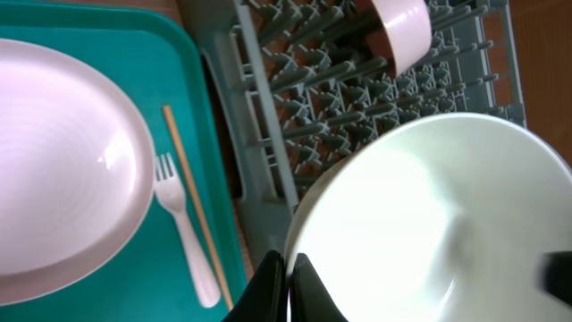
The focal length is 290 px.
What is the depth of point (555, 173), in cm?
11.2
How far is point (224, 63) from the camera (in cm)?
25.8
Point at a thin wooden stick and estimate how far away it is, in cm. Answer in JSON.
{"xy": [167, 112], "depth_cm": 27.5}
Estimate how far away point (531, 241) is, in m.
0.12
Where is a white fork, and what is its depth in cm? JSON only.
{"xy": [170, 190], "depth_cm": 27.4}
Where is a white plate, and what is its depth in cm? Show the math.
Position in the image: (78, 151)
Edge pixels: (77, 60), (77, 279)
Span in the image = 279 - 60 = 219 px
True span ~ 17.3 cm
Depth = focal length * true span / span in the image = 290 * 17.3 / 219 = 22.9 cm
